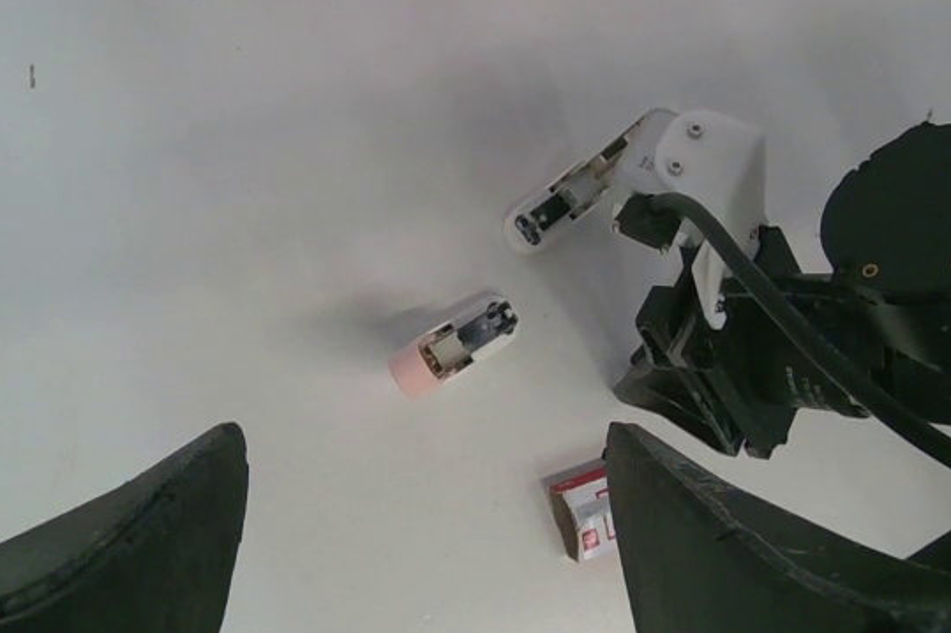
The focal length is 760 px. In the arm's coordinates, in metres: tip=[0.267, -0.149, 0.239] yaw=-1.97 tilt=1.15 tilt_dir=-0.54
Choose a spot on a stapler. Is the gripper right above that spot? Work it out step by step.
Stapler: at (454, 342)
Where the gripper would land: (289, 501)
Error right in the image ≈ 0.078 m
Error up in the image ≈ 0.080 m
Image right, in the arm's axes = (cos(yaw), sin(yaw)) = (cos(-1.97), sin(-1.97)) = (-0.389, -0.921)
Image up, in the arm's axes = (-sin(yaw), cos(yaw)) = (0.921, -0.389)
Move = error right × image right + error up × image up = 0.078 × (-0.389, -0.921) + 0.080 × (0.921, -0.389) = (0.043, -0.103) m
Goal = tip + move = (0.267, -0.149) + (0.043, -0.103) = (0.310, -0.252) m
Length of the move = √(0.043² + (-0.103)²) = 0.112 m
Lined up (within 0.02 m)? 0.112 ≥ 0.02, so no
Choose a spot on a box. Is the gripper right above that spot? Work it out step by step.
Box: at (588, 513)
Where the gripper would land: (289, 501)
Error right in the image ≈ 0.149 m
Error up in the image ≈ -0.006 m
Image right, in the arm's axes = (cos(yaw), sin(yaw)) = (cos(-1.97), sin(-1.97)) = (-0.389, -0.921)
Image up, in the arm's axes = (-sin(yaw), cos(yaw)) = (0.921, -0.389)
Move = error right × image right + error up × image up = 0.149 × (-0.389, -0.921) + (-0.006) × (0.921, -0.389) = (-0.063, -0.135) m
Goal = tip + move = (0.267, -0.149) + (-0.063, -0.135) = (0.204, -0.284) m
Length of the move = √((-0.063)² + (-0.135)²) = 0.149 m
Lined up (within 0.02 m)? 0.149 ≥ 0.02, so no
